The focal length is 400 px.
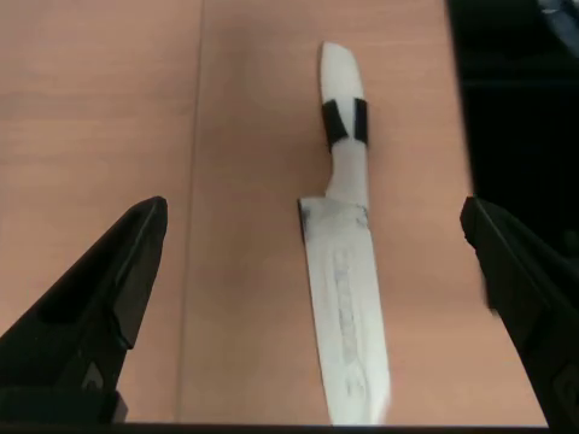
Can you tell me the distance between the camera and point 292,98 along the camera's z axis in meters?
0.322

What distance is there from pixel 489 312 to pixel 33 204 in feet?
1.114

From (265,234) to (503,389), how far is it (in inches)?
7.41

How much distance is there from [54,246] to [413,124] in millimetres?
287

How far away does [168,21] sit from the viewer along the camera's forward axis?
0.348 metres

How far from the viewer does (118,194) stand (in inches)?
11.73

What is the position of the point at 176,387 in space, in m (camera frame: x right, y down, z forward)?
(-0.074, 0.112, 0.256)

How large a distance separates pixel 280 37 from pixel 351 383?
282mm

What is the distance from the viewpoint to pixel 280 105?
0.320m

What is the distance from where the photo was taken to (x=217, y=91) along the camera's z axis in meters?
0.326

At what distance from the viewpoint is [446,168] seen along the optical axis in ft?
0.983

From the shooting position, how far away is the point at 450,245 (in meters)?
0.281

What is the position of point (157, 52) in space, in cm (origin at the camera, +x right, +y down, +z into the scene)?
(-11.4, -14.2, 33.7)

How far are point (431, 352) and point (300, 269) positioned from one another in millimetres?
103

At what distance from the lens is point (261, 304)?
10.69 inches

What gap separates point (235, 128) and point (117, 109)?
0.326 ft

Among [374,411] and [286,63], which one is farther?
[286,63]

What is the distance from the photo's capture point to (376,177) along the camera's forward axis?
297 mm

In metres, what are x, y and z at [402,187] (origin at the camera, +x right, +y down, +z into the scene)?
(0.085, -0.022, 0.295)
